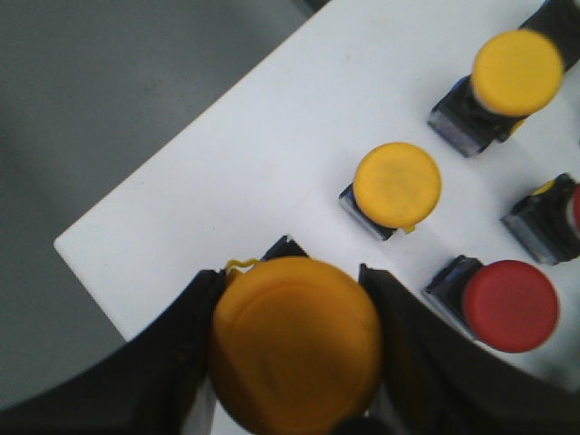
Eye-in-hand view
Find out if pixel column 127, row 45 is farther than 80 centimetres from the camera Yes
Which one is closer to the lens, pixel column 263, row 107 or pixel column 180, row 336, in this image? Pixel column 180, row 336 is nearer the lens.
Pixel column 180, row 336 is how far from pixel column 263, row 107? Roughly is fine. The distance is about 21 centimetres.
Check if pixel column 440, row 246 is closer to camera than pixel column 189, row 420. No
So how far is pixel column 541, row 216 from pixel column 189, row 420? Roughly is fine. I get 20 centimetres.
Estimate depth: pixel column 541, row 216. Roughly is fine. About 23 centimetres from the camera.
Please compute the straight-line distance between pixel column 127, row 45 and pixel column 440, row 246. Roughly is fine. Best guess: 106 centimetres.
